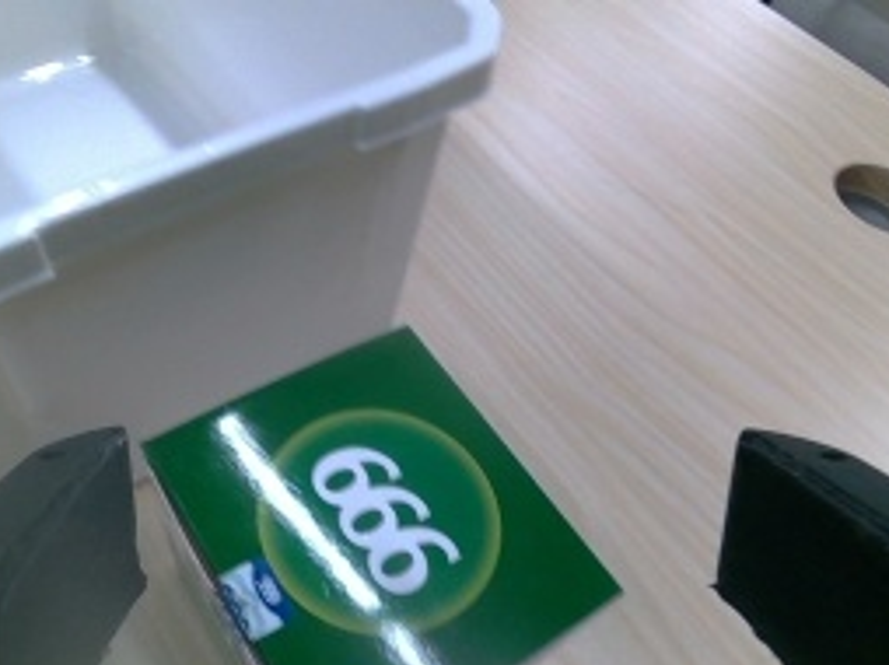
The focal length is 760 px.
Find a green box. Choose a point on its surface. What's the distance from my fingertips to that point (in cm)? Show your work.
Where the fingertips would meet: pixel (419, 463), depth ≈ 11.2 cm
Green box: pixel (400, 568), depth ≈ 16.0 cm
Ahead = object depth - fingertip depth = 16.0 - 11.2 = 4.8 cm
Right of the fingertips ≈ 0.0 cm
Down from the fingertips ≈ 2.5 cm
Total distance = √(ahead² + right² + down²) = √(4.8² + 0.0² + 2.5²) = 5.4 cm
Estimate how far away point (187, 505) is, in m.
0.164
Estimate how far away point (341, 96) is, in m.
0.159
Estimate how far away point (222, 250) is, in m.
0.171
